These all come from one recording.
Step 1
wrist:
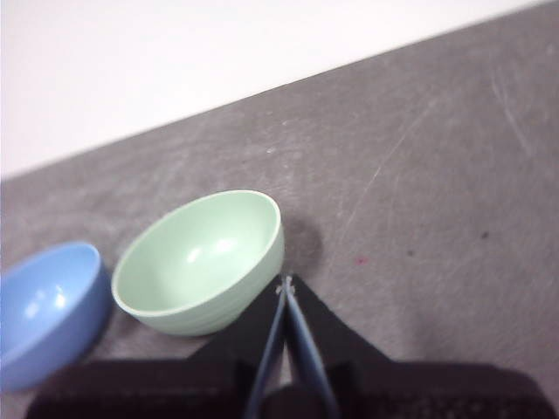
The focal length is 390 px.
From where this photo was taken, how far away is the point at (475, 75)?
The distance from the camera to the point at (475, 75) comes out to 19.6 inches.
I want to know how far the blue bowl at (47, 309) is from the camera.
From where the picture was taken, the blue bowl at (47, 309) is about 15.0 inches away.
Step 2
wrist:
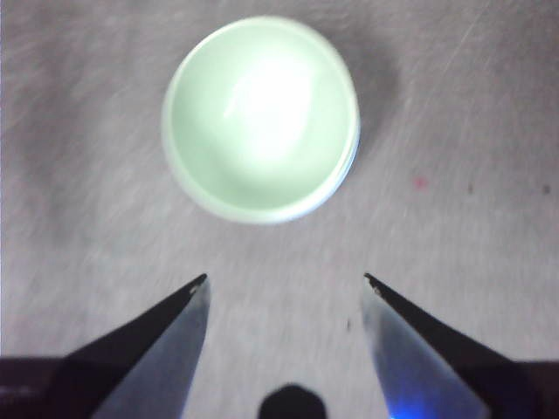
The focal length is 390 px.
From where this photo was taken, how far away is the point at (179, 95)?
The picture puts the point at (179, 95) at a depth of 11.3 inches.
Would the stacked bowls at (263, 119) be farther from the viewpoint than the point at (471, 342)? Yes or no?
yes
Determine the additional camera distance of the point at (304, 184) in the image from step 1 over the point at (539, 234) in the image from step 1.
Depth-wise, the point at (304, 184) in the image from step 1 exceeds the point at (539, 234) in the image from step 1 by 6.3 inches.
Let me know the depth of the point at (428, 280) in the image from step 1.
In camera coordinates, the point at (428, 280) in the image from step 1 has a depth of 10.5 inches.
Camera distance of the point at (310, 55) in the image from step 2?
The z-distance from the camera to the point at (310, 55) in the image from step 2 is 10.8 inches.
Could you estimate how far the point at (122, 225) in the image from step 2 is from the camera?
The distance between the lens and the point at (122, 225) in the image from step 2 is 15.0 inches.
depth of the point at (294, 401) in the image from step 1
From where the picture was taken, the point at (294, 401) in the image from step 1 is about 2.6 inches away.
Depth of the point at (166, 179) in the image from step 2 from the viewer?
The estimated depth of the point at (166, 179) in the image from step 2 from the camera is 14.7 inches.
